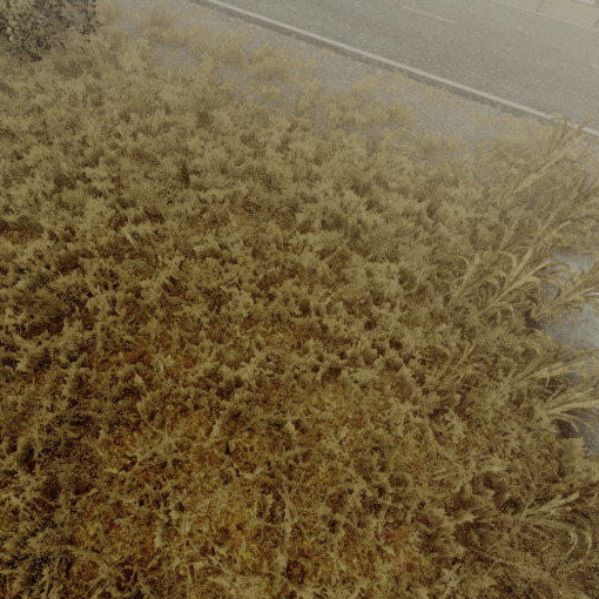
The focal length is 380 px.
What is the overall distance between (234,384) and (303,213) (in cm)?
320

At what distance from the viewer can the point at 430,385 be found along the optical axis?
5.21m

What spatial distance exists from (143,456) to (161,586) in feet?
4.06

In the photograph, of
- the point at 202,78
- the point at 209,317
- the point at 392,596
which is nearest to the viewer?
the point at 392,596

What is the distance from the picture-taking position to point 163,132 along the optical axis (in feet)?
25.0

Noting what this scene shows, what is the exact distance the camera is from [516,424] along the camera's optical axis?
5226 millimetres

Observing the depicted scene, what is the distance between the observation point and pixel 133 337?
472cm

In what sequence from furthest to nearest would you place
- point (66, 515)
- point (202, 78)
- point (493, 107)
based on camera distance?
point (493, 107) > point (202, 78) > point (66, 515)

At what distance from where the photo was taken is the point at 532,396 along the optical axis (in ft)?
18.0

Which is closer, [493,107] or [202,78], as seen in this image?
[202,78]

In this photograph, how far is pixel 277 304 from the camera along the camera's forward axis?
5.37 meters

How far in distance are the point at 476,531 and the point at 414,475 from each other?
0.84 meters

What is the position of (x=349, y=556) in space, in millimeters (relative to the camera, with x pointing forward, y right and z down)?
(4340, 522, 2762)

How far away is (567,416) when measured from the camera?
517 cm

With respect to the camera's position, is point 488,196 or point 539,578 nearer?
point 539,578

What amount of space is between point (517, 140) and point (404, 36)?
5.30 meters

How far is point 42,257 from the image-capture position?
542 centimetres

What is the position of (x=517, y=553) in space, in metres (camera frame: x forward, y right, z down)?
(4.19, 2.20, 2.57)

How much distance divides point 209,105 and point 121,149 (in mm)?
2208

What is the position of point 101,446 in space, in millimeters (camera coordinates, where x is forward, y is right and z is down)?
(4463, -2363, 1737)

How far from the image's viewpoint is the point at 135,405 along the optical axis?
476cm

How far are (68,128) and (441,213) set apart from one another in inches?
287
